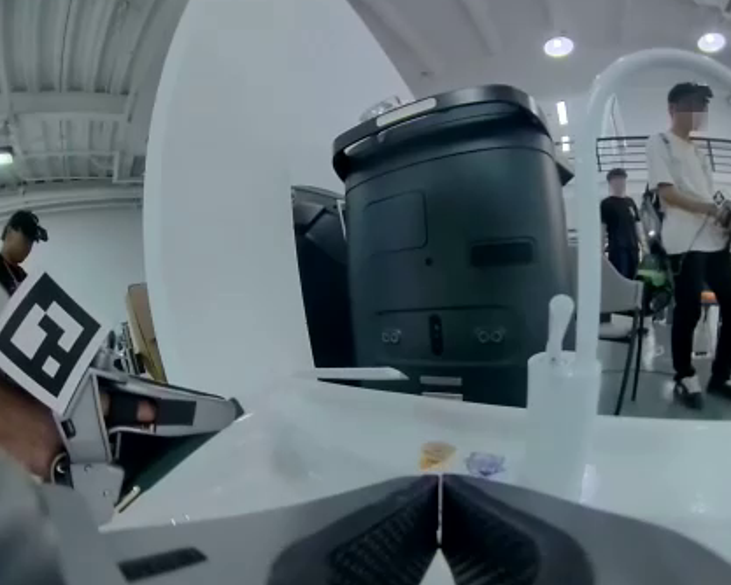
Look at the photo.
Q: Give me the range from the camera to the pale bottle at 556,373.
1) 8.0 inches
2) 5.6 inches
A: 2
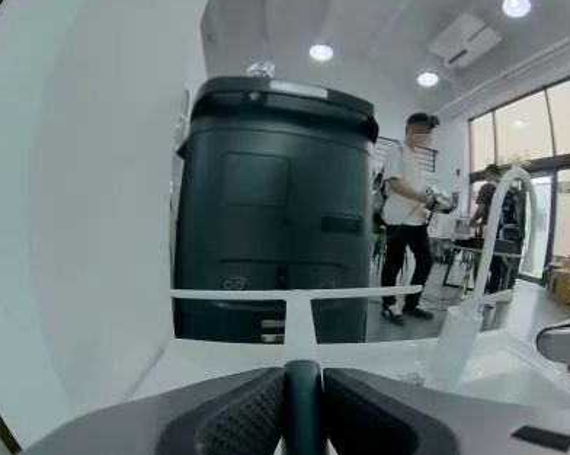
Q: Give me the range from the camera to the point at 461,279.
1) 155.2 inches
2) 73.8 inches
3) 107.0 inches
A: 3
